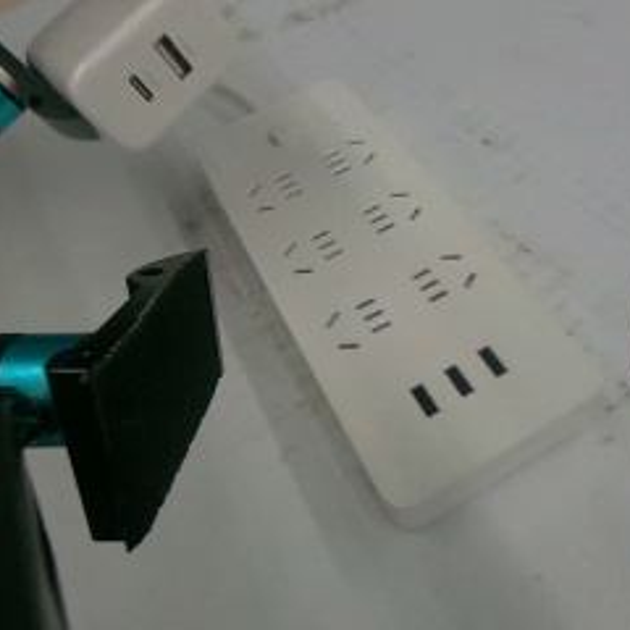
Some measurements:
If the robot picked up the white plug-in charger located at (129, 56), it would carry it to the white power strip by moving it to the right in the frame.
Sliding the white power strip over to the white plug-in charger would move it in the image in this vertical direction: up.
